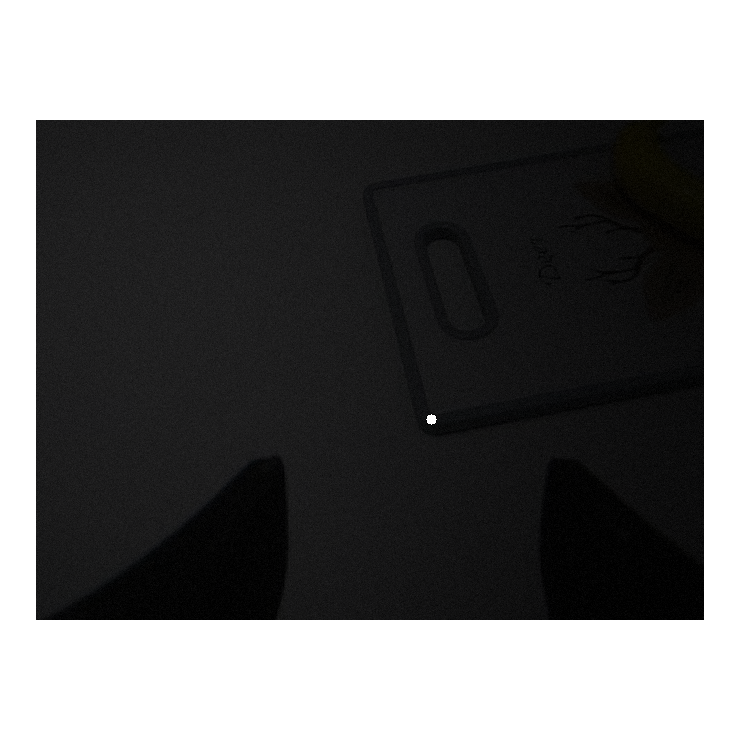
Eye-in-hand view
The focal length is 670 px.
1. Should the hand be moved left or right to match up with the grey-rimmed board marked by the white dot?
right
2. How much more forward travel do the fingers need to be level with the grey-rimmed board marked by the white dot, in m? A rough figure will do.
0.24
